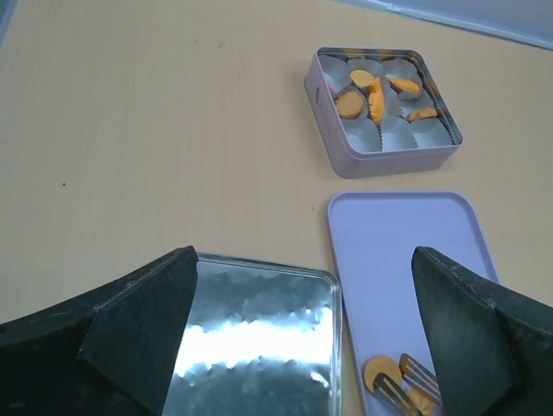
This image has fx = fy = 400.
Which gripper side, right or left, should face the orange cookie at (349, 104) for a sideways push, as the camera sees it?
right
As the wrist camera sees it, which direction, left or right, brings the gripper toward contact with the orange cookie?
right
